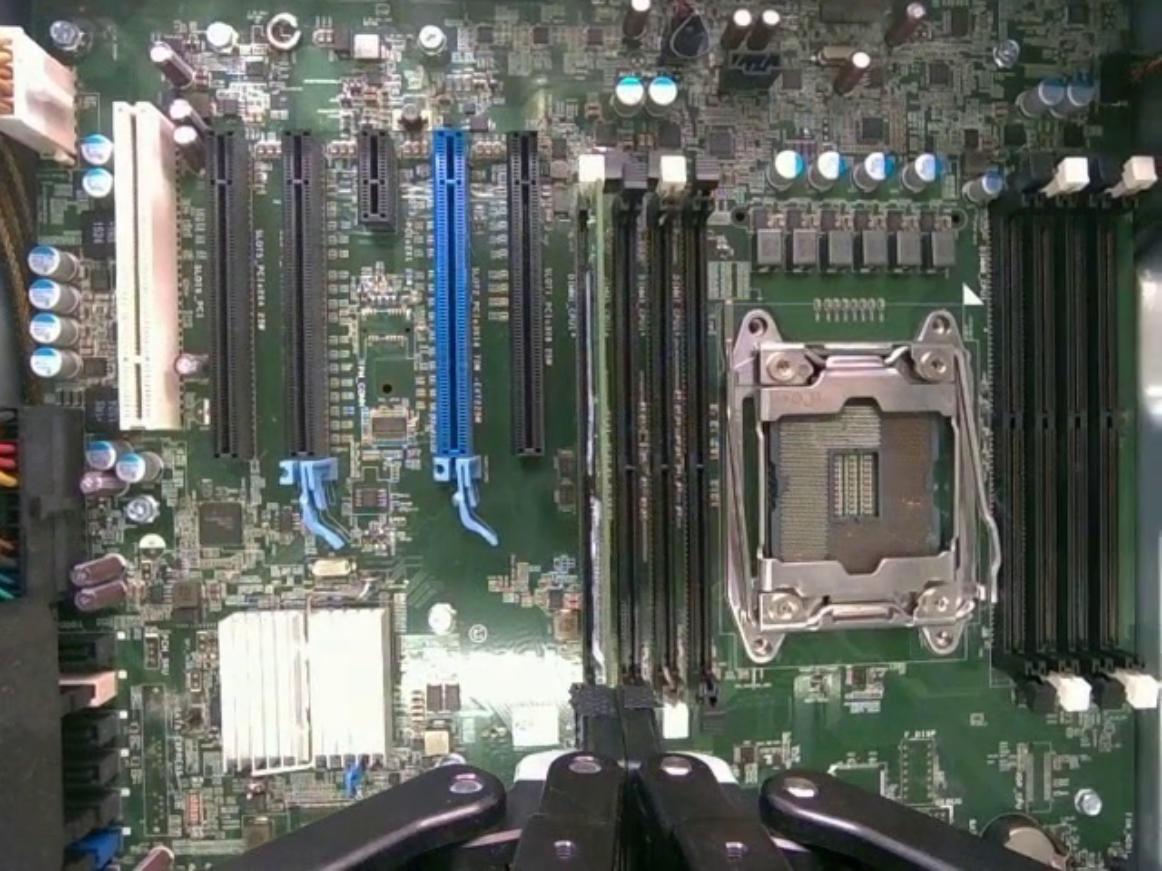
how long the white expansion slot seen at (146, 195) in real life 86 millimeters
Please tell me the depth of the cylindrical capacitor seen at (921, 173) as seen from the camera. 207 millimeters
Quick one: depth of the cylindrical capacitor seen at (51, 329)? 191 millimeters
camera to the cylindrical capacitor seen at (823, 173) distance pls 205 millimeters
